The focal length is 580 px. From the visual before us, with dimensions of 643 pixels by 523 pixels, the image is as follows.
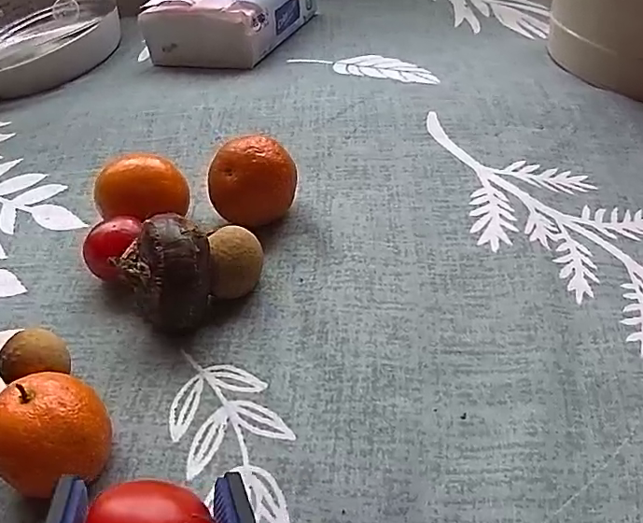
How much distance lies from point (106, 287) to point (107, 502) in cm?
14.5

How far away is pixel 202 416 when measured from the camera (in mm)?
174

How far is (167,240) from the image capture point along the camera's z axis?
0.617 ft

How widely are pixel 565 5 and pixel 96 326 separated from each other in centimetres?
37.0

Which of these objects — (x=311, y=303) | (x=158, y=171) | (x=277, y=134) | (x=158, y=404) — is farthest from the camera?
(x=277, y=134)

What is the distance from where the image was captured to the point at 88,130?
0.330 m

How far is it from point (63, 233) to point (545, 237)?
0.221 meters

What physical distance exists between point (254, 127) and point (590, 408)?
221mm

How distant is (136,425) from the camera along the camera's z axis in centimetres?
17.3

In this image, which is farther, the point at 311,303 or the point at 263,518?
the point at 311,303

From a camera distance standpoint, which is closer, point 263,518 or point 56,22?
point 263,518

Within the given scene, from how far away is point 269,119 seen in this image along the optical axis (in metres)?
0.314

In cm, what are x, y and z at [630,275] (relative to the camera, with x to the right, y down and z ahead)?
(12.9, 0.1, 21.3)

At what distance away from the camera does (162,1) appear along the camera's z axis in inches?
15.22

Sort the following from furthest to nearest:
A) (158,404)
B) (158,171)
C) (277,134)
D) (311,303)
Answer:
1. (277,134)
2. (158,171)
3. (311,303)
4. (158,404)

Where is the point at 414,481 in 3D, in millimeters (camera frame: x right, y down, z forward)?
(29, 60, 155)

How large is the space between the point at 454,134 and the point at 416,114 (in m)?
0.027

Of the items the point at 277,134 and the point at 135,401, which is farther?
the point at 277,134

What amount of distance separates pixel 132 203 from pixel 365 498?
0.500 feet

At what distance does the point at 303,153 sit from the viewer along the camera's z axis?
28.9 centimetres

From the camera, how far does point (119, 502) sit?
0.097 metres

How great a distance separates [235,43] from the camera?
14.86 inches

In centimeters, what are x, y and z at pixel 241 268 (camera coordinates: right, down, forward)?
(-2.9, 0.3, 20.7)
